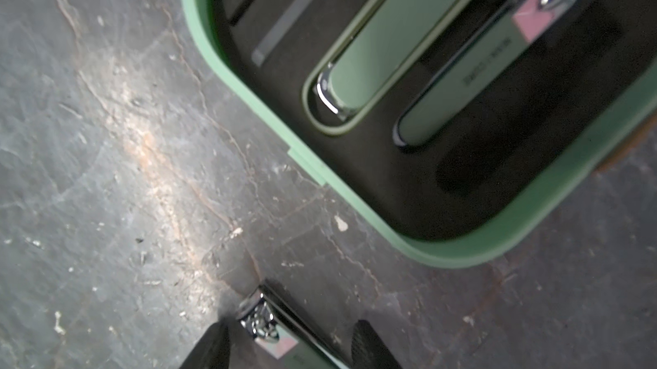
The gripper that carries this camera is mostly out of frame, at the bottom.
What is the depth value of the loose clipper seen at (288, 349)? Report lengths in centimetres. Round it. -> It's about 10 cm away.
